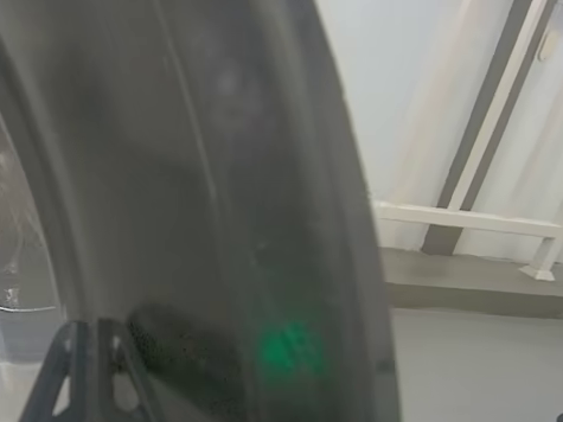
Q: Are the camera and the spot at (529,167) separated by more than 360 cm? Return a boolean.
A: false
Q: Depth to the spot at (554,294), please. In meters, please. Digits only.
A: 1.902
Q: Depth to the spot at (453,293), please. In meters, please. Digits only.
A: 1.808
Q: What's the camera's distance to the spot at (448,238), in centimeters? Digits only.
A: 188.1
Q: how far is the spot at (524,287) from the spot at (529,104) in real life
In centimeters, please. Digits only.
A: 50.3
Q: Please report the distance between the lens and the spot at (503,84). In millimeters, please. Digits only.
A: 1774
